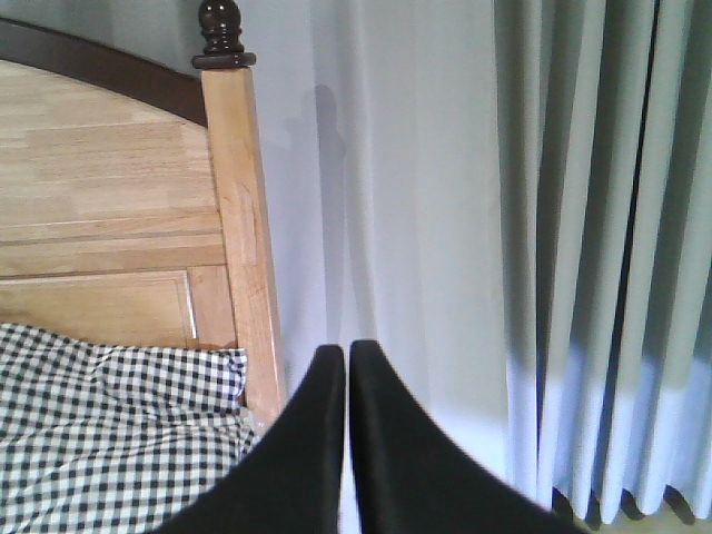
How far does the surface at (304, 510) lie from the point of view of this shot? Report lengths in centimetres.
6.2cm

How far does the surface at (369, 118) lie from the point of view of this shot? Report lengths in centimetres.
89.6cm

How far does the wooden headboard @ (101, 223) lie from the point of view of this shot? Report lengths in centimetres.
85.7cm

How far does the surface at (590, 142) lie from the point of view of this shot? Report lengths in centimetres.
99.1cm

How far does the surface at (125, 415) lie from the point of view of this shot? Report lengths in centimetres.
81.4cm

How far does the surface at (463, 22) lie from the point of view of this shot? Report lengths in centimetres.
87.6cm

